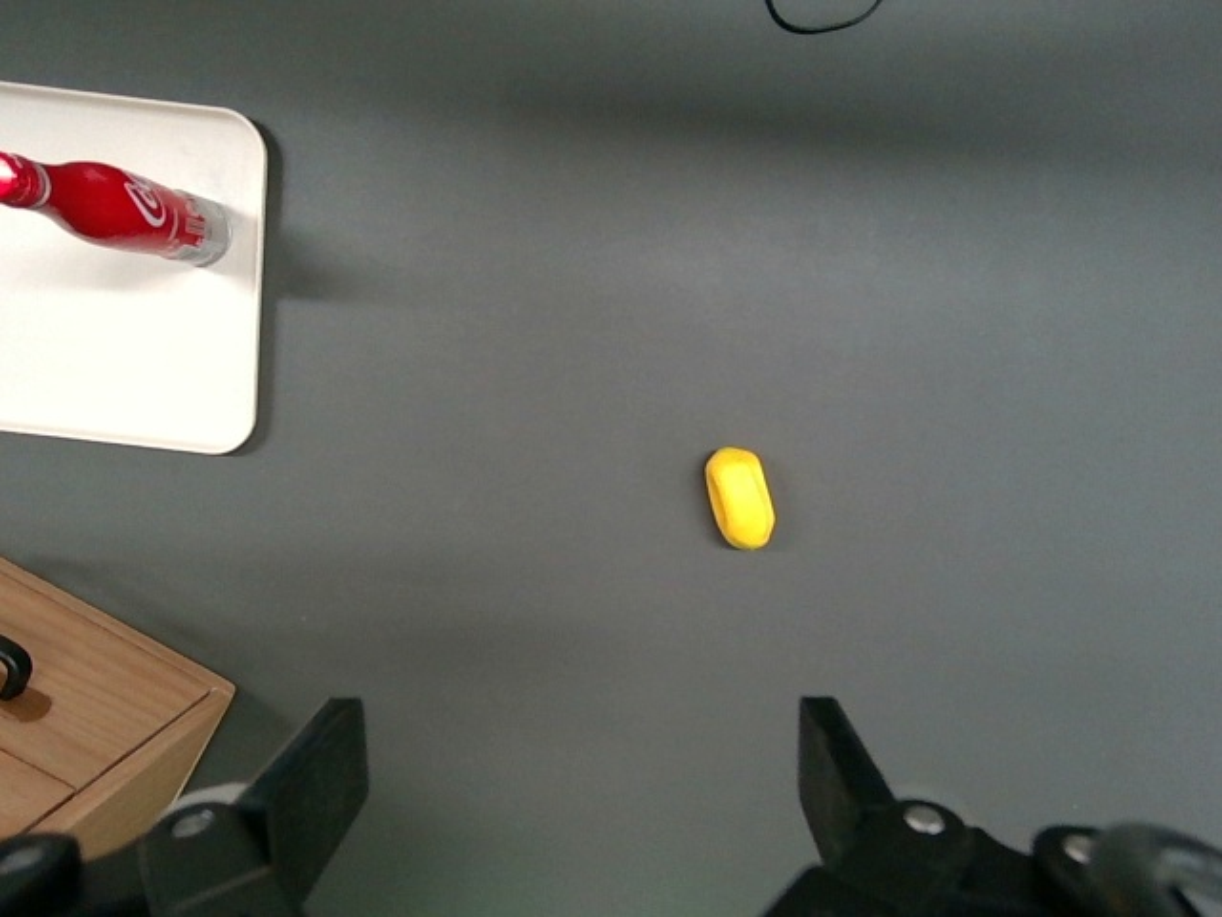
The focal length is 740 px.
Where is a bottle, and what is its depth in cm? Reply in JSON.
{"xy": [100, 201], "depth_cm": 44.8}
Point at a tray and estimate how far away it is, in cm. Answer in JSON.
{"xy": [128, 348], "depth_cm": 58.6}
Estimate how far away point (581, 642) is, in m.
0.622
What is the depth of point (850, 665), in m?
0.625
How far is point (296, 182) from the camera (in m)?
0.569
